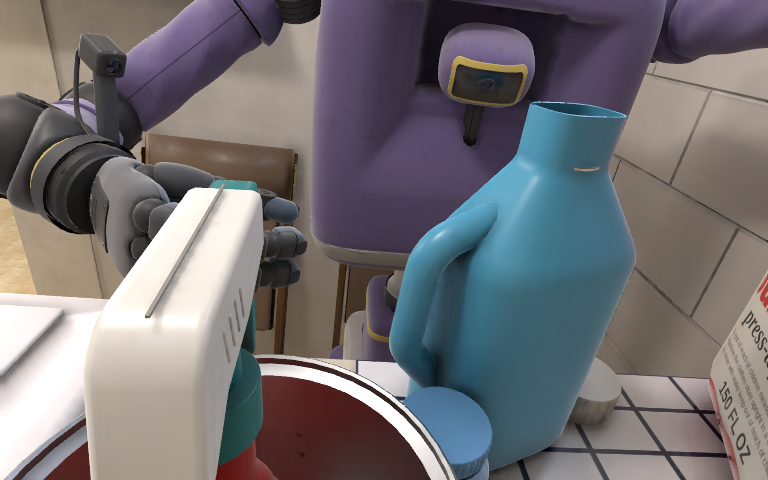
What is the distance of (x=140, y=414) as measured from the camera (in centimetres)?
8.9

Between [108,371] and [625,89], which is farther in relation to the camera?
[625,89]

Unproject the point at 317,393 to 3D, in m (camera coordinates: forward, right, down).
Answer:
(0.238, -0.036, 0.082)

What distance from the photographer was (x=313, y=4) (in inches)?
23.33

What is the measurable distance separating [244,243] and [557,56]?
0.545 metres

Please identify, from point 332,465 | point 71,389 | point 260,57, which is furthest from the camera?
point 260,57

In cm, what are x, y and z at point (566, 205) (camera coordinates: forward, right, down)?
(28.2, 11.6, -2.2)

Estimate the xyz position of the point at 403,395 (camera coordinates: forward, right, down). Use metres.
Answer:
(0.435, 0.019, 0.152)

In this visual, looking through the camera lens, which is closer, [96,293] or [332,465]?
[332,465]

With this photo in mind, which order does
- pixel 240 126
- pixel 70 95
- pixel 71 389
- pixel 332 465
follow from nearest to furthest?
pixel 332 465 → pixel 71 389 → pixel 70 95 → pixel 240 126

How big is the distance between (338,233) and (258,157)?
659 mm

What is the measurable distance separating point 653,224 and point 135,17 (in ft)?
4.473

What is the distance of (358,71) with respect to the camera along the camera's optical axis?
0.515m

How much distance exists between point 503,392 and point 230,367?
0.255 metres

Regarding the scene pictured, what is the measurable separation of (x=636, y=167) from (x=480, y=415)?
3.373 feet

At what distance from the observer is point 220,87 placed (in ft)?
3.965

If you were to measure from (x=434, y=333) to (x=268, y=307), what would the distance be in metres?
1.031

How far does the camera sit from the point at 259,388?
0.132 meters

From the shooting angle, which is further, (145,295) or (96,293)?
(96,293)

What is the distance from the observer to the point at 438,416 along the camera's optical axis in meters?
0.290

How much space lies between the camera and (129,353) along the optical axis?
0.088 meters

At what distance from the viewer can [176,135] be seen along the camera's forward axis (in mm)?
1268

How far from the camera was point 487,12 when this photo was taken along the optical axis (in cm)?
60.4
